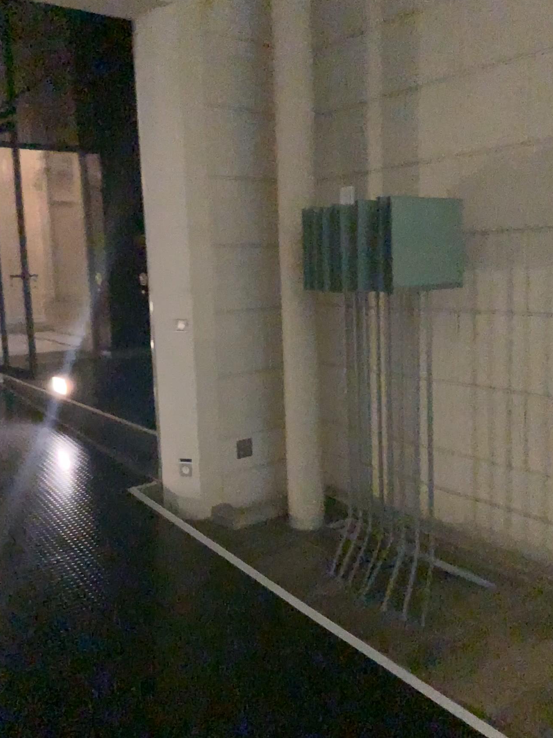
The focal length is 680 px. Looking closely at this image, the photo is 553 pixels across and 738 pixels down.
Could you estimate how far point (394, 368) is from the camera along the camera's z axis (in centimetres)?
324

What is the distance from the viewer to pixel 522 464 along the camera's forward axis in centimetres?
345

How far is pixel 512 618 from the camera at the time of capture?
115 inches

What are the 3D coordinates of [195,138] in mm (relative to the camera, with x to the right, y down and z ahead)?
(-472, -1350, 3950)

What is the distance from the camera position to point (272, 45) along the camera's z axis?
4080 mm

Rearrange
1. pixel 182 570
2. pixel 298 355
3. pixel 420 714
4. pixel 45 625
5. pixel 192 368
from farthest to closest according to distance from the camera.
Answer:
pixel 192 368
pixel 298 355
pixel 182 570
pixel 45 625
pixel 420 714

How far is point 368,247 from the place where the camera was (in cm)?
305

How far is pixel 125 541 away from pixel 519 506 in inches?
79.9

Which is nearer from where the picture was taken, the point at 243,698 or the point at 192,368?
the point at 243,698

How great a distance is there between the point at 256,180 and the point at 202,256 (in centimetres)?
64

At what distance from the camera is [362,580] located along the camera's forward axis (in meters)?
3.29

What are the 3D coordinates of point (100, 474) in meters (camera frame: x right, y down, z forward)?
(-1.15, 0.69, 4.49)

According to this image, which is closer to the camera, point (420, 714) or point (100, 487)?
point (420, 714)

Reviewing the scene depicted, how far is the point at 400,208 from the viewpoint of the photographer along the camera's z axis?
2.91m

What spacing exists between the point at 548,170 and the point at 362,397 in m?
1.40

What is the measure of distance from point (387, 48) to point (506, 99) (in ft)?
2.89

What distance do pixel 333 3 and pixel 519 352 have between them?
2383 mm

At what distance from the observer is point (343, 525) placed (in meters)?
3.70

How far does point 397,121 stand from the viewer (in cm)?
380

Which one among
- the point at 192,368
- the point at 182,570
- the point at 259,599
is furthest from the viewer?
the point at 192,368

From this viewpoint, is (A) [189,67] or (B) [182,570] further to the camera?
(A) [189,67]

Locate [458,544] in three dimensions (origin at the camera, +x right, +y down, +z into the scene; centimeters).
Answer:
(93, 90, 351)

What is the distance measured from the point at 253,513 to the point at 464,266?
2008mm
